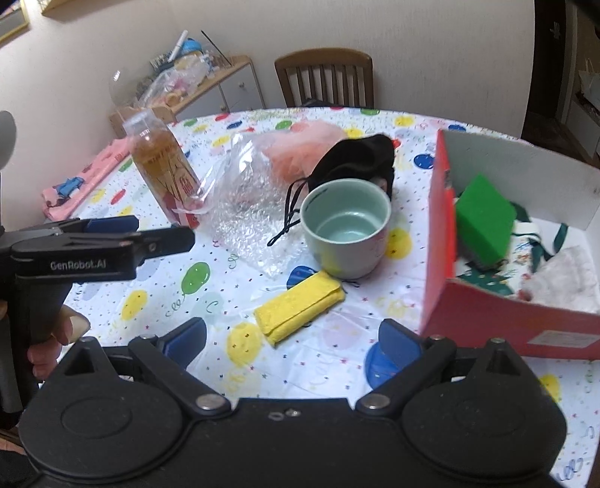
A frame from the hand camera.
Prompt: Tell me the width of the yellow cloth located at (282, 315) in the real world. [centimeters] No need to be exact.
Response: Roughly 4 centimeters

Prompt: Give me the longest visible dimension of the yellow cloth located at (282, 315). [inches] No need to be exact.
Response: Roughly 3 inches

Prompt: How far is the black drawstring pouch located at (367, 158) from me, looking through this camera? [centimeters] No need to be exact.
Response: Roughly 26 centimeters

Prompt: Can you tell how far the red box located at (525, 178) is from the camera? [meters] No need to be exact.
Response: Roughly 0.25 meters

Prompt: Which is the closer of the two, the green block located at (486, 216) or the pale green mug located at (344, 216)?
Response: The green block

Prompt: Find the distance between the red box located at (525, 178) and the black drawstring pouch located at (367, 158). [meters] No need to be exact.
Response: Roughly 0.22 meters

